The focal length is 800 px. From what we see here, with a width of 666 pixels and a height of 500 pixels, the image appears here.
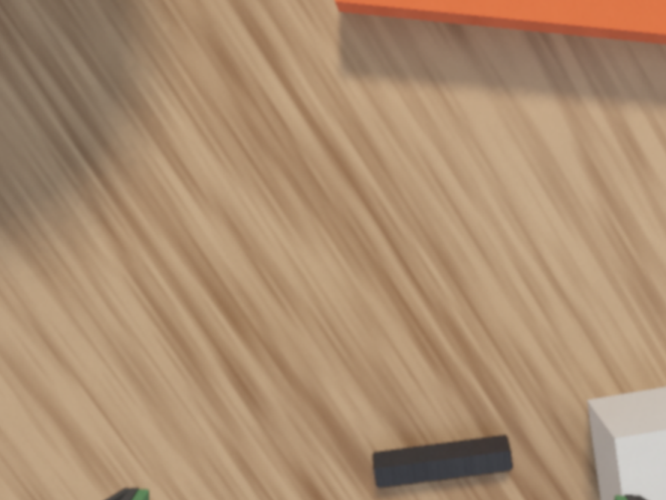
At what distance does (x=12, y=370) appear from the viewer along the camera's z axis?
0.19 metres

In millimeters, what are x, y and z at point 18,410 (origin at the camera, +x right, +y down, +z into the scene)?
(-73, 37, 191)

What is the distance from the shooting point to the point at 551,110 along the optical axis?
0.565ft

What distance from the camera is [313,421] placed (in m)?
0.19

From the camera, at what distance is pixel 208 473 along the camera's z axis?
19.1cm

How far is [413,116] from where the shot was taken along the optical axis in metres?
0.17

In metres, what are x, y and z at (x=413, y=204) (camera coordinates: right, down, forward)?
(0.018, -0.010, 0.177)

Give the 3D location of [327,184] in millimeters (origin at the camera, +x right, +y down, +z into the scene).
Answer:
(-1, -14, 178)

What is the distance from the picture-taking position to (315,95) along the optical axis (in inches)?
6.87

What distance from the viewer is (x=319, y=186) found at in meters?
0.18

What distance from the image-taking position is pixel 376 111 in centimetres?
17.4

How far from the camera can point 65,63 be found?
6.94 inches

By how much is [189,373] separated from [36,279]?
1.59 inches
